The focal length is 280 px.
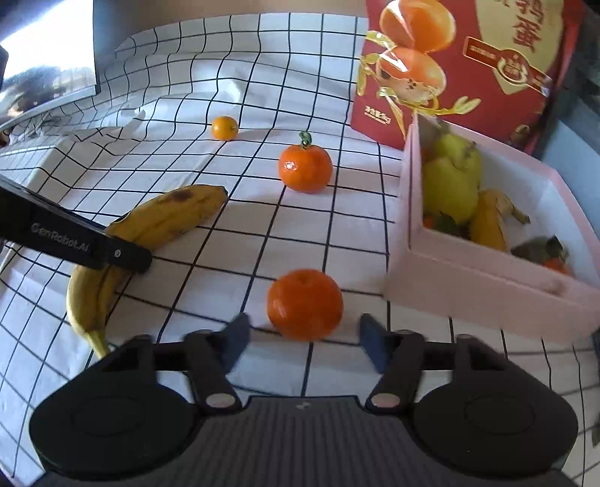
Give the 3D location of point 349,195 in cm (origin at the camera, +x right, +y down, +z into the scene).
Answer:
(4.2, -5.1, 25.6)

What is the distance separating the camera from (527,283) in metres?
0.128

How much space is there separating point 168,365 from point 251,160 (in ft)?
0.847

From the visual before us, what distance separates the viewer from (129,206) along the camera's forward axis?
0.238m

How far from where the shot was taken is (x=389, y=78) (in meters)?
0.272

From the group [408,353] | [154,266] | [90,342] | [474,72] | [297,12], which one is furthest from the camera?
[297,12]

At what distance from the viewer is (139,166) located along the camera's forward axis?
288 mm

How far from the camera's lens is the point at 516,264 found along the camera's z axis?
12.3 centimetres

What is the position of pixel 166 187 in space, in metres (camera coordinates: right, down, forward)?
(-0.141, -0.064, 0.257)

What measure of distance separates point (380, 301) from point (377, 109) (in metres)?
0.250

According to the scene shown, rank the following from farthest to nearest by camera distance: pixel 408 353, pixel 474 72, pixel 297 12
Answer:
pixel 297 12 → pixel 474 72 → pixel 408 353

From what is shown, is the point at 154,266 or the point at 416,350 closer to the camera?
the point at 416,350

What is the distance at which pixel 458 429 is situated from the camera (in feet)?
0.142

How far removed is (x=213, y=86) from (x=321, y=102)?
0.509 ft

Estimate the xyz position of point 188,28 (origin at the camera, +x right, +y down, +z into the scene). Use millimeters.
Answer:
(-188, -360, 317)

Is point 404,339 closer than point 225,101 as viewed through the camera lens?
Yes

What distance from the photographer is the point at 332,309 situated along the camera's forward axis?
142 mm

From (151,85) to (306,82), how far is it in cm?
25.5

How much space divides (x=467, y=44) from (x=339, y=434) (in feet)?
1.108

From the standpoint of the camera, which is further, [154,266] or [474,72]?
[474,72]

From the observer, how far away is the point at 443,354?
74 mm

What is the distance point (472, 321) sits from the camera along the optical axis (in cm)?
16.8

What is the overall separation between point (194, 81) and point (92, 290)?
33.3 cm
